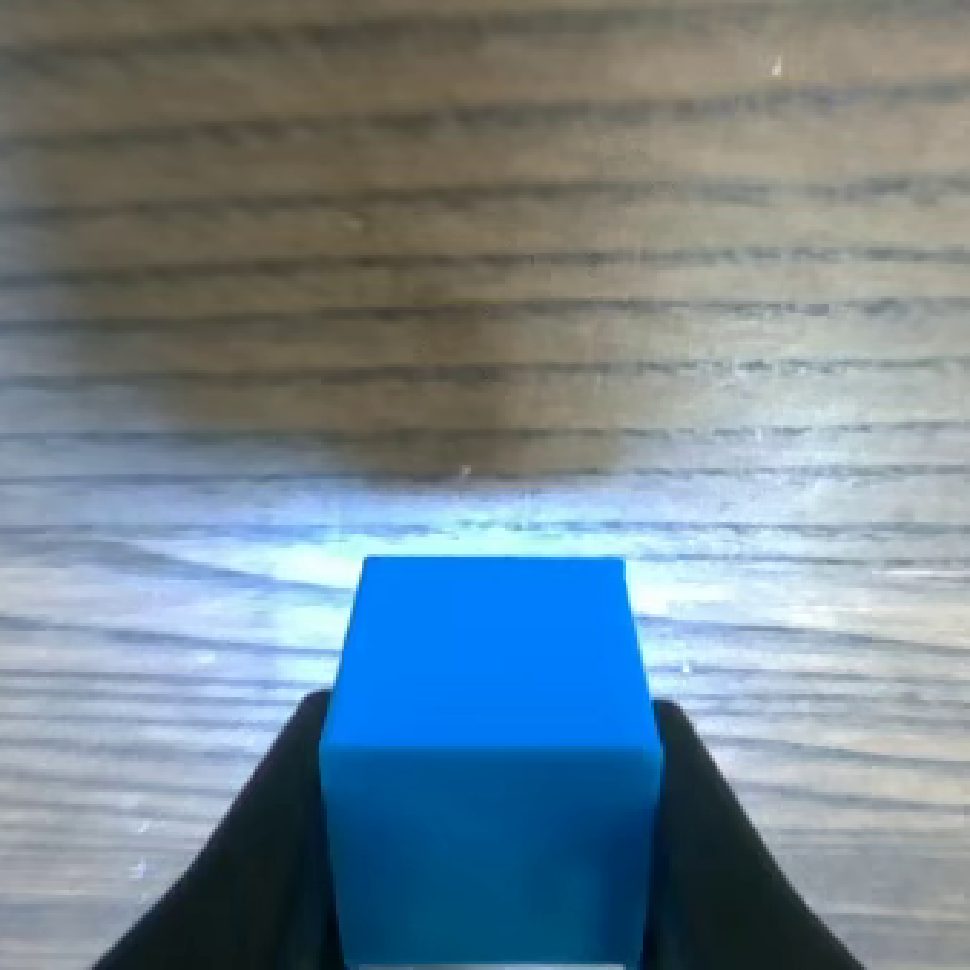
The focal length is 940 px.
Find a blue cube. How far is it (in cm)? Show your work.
Location: (489, 744)
Edge pixels: (322, 761), (661, 761)
Apparent size = 661 - 322 = 339 px
Actual size ~ 2.7 cm
Distance = focal length * actual size / apparent size = 940 * 2.7 / 339 = 7.5 cm
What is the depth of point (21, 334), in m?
0.12
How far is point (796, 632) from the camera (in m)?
0.14
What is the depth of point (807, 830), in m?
0.16
